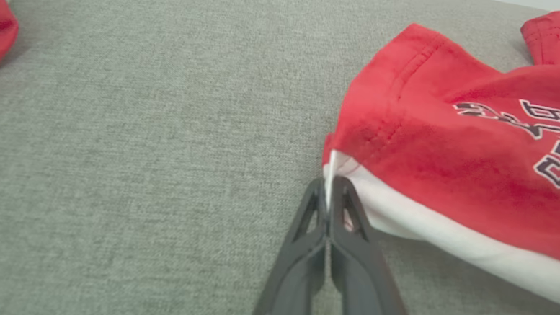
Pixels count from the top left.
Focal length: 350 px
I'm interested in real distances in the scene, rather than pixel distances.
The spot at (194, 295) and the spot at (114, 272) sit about 1.1 inches from each other.
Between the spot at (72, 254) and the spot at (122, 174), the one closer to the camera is the spot at (72, 254).
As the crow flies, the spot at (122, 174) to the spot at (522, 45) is 11.5 inches.
